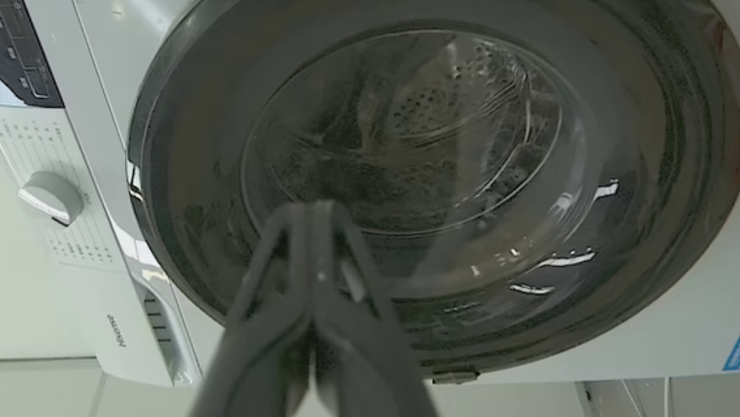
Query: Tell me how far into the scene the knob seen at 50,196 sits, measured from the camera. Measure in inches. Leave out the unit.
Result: 21.6
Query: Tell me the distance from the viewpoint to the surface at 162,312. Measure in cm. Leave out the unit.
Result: 65.6
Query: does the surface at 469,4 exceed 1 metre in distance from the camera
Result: No
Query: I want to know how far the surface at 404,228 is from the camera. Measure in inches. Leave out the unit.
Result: 25.4
